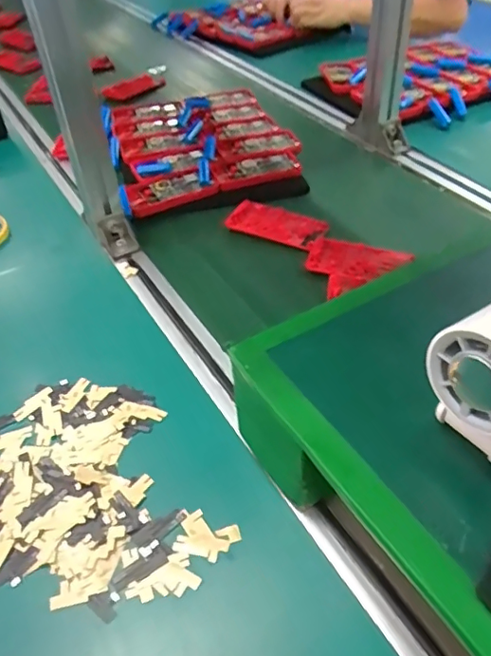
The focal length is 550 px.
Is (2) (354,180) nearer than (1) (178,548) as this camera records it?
No

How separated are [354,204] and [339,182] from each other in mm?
52

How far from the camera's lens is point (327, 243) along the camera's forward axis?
64.2cm

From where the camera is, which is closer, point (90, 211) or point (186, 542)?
point (186, 542)

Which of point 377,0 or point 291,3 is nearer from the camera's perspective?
point 377,0

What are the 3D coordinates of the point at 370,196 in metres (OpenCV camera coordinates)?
(0.188, -0.198, 0.826)

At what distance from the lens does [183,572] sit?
0.394m

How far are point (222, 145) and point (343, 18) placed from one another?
21.86 inches

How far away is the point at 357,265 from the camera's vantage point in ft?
2.038

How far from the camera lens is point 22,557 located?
409 millimetres

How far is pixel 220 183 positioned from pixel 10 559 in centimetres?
50.1

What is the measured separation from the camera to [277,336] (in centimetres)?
40.9

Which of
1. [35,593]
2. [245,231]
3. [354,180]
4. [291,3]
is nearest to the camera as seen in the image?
[35,593]

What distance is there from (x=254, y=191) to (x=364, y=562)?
48.3cm

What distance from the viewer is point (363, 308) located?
410 millimetres

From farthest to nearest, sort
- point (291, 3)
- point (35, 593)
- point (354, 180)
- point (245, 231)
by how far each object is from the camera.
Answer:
point (291, 3) > point (354, 180) > point (245, 231) > point (35, 593)

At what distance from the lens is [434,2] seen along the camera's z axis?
1.073 m

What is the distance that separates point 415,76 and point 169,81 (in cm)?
44.4

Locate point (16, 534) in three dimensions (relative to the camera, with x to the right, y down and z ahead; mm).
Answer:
(-173, 155, 418)

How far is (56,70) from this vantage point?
510 millimetres

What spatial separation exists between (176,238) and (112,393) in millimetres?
224

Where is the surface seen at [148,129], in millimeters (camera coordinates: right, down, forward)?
(-149, -304, 847)

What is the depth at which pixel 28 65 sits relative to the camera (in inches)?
43.08
